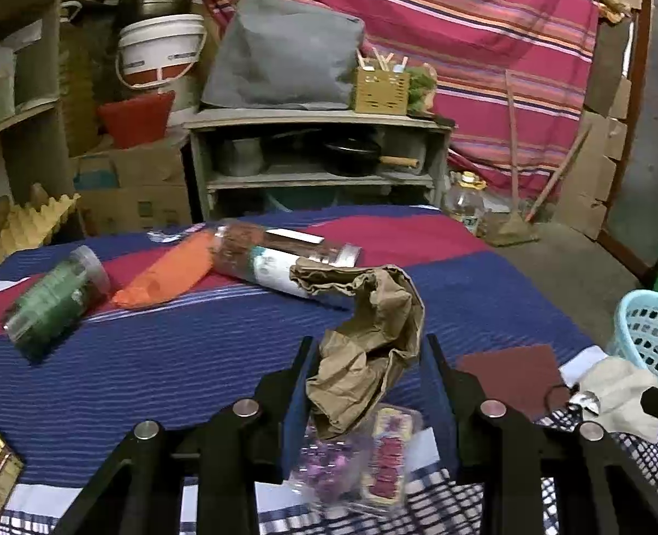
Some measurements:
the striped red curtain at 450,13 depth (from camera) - 980 millimeters.
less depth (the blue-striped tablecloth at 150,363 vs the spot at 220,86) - The blue-striped tablecloth at 150,363.
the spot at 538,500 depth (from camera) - 40 millimeters.
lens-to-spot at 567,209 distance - 1543 millimeters.
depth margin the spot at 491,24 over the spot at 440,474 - 835 millimeters.
